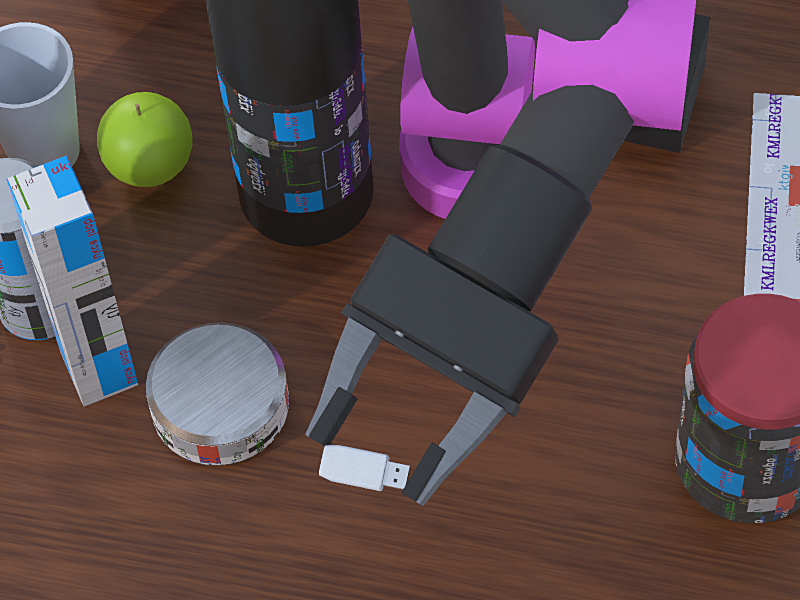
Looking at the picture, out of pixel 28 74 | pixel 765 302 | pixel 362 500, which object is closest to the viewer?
pixel 765 302

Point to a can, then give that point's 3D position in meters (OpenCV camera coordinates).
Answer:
[217, 393], at (-0.110, 0.056, 1.474)

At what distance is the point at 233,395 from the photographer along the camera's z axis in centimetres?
147.3

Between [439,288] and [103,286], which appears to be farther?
[103,286]

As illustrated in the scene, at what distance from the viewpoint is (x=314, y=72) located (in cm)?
141.3

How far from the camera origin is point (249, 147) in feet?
4.88

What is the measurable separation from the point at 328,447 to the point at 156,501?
0.953ft

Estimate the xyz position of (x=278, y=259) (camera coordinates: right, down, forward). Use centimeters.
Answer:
(-7.8, -2.6, 156.3)

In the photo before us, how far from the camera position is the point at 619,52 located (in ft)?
3.92

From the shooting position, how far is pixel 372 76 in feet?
5.36

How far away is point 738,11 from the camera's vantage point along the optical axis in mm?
1651

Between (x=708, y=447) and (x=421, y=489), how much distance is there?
0.26 m

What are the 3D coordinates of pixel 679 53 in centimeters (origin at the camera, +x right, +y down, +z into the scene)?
(13.6, -12.0, 119.2)

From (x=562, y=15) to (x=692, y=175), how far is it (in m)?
0.41

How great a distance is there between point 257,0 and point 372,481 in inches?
12.06

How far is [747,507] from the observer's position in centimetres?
143.1

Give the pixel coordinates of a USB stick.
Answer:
(362, 468)

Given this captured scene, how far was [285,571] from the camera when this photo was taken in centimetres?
145.0

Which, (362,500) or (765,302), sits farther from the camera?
(362,500)
